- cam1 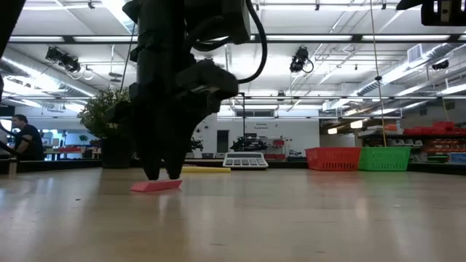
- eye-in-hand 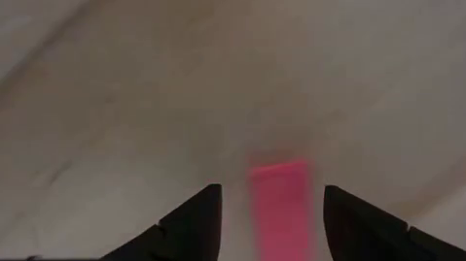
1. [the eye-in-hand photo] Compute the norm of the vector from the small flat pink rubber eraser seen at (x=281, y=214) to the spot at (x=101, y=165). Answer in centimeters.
7.1 cm
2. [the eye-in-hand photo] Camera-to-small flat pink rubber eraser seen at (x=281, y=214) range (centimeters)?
12.5 cm
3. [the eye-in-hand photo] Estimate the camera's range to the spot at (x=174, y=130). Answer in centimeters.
11.1 cm
